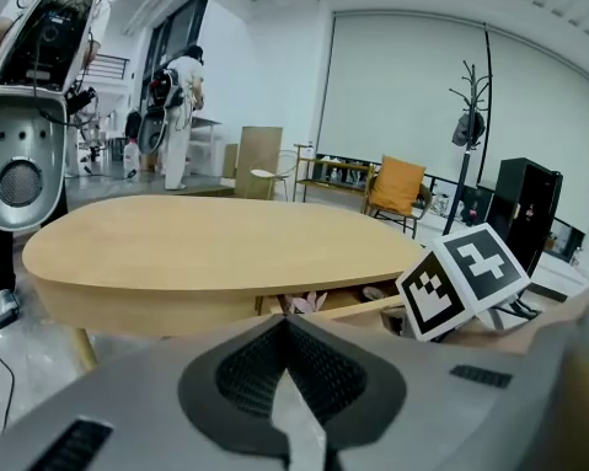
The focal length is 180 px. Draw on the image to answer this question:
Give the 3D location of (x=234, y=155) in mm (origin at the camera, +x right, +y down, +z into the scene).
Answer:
(-829, -1106, 2351)

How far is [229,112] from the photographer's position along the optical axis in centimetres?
222.6

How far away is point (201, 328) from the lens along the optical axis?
270mm

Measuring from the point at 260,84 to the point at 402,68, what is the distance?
1.69 metres

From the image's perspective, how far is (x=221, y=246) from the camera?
32.3 cm

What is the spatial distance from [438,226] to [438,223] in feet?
0.12

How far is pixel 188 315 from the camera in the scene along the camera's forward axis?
0.24 m

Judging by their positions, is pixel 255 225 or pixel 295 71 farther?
pixel 295 71

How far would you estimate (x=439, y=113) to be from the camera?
1.37 m

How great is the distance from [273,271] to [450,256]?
22.4cm

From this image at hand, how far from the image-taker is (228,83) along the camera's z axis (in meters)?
2.10

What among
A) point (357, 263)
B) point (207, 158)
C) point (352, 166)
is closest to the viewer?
point (357, 263)

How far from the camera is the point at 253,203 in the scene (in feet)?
2.12

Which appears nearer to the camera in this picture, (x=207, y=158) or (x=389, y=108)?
(x=389, y=108)

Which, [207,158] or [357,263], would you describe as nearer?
[357,263]

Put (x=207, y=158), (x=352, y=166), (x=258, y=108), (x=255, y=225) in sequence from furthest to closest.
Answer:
(x=207, y=158), (x=258, y=108), (x=352, y=166), (x=255, y=225)

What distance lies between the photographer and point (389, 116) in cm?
161.4

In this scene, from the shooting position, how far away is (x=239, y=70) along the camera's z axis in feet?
6.45

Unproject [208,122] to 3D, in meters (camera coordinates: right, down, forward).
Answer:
(-1.104, -1.459, 2.008)

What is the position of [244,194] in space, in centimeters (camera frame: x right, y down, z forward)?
(-67.5, -54.3, 238.9)

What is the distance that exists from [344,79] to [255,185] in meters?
1.68

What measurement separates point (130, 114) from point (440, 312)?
6461mm

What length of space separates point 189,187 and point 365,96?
225.8cm
